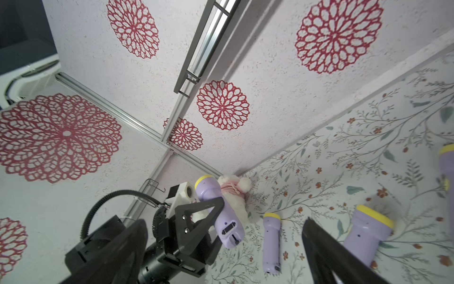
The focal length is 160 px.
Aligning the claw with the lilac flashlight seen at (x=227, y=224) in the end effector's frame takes 0.2 centimeters right and 10.3 centimeters down.
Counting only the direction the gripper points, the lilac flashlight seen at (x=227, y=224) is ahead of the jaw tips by 8.1 centimeters.
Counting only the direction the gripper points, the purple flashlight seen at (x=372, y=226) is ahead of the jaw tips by 9.9 centimeters.
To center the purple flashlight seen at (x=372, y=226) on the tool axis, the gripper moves 22.2 centimeters right and 12.9 centimeters down.
